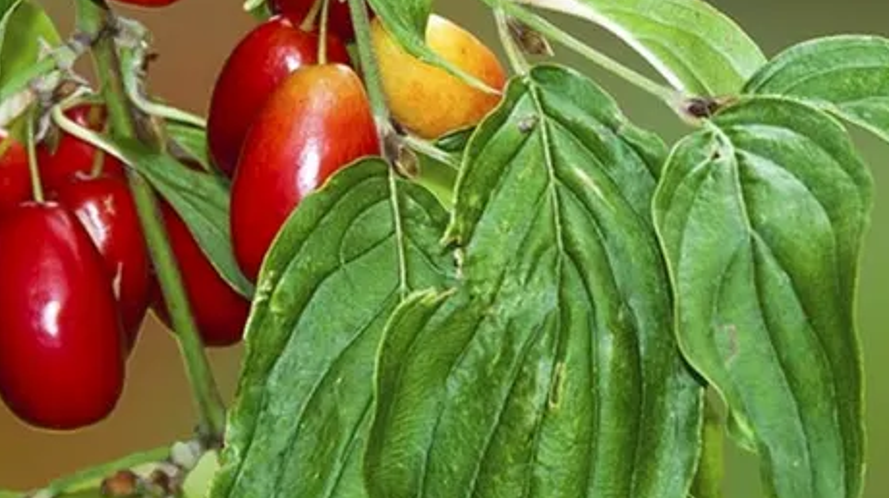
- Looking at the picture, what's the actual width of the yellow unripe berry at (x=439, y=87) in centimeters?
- 1.1 centimetres
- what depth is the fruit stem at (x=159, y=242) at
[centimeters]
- 31.1 centimetres
